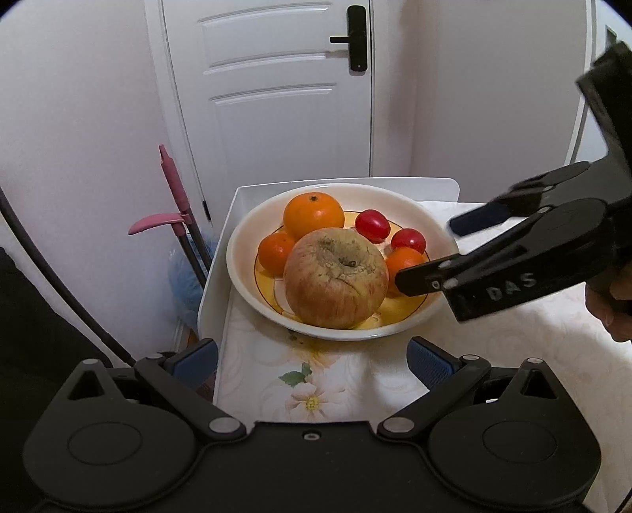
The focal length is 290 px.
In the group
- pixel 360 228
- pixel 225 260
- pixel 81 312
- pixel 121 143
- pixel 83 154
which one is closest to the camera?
pixel 225 260

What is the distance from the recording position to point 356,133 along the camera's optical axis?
42.91 inches

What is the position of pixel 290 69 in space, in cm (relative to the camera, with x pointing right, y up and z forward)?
(-7.9, 75.0, 89.5)

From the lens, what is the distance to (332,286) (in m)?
0.17

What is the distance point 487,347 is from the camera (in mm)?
200

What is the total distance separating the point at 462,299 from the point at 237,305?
17.2cm

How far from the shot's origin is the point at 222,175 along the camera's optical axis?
118.4 centimetres

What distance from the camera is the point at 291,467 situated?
49 millimetres

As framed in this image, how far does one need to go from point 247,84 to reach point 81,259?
833 mm

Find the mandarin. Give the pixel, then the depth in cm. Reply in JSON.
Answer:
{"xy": [405, 258], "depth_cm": 20.9}

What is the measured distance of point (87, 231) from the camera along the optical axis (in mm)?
572

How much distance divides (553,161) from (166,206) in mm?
1206

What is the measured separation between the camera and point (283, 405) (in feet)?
0.59

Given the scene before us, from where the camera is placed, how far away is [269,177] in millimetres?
1215

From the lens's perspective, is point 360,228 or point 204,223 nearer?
point 360,228

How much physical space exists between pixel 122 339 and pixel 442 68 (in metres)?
1.28

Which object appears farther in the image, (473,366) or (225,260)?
(225,260)

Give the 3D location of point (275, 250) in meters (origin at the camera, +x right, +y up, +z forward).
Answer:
(-0.030, 0.019, 0.239)

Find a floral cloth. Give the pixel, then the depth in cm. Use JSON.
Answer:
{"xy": [316, 379], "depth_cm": 19.3}
